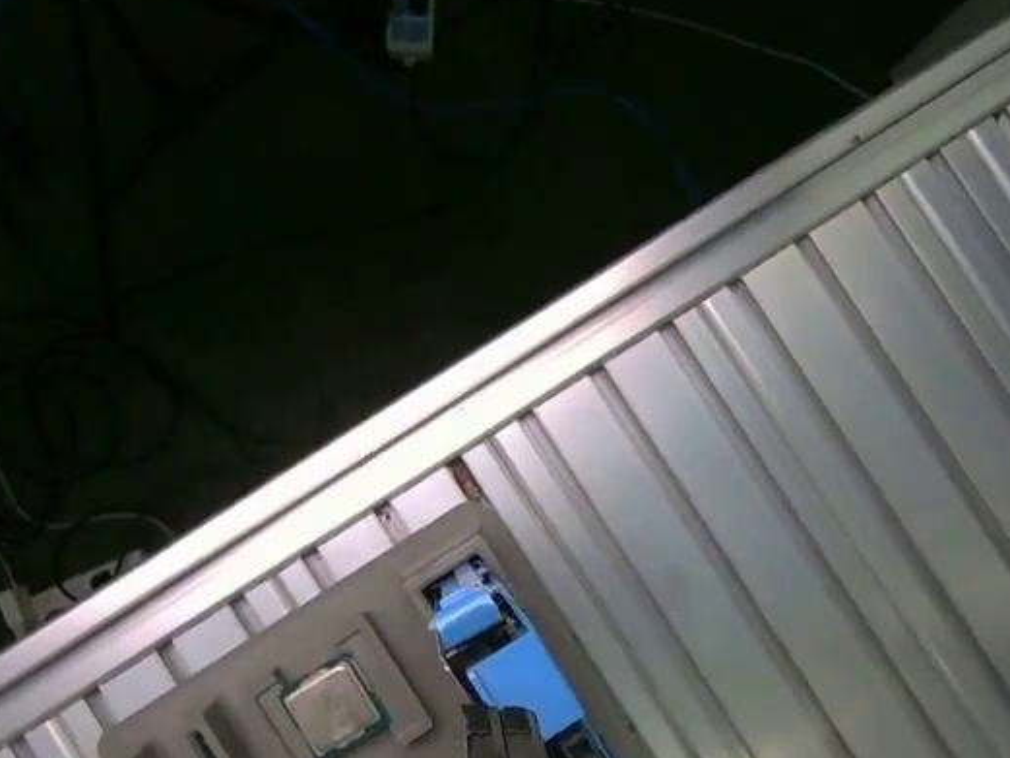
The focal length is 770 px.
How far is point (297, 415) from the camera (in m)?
1.177
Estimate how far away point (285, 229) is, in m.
1.182
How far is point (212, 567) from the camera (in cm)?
35.3
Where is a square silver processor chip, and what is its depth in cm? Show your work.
Location: (332, 708)
Opposite edges: (312, 674), (354, 743)
Size in the image = sqrt((354 - 312)**2 + (743 - 674)**2) = 81 px
True size ~ 3.5 cm
Distance = focal length * true size / size in the image = 770 * 3.5 / 81 = 33.3 cm
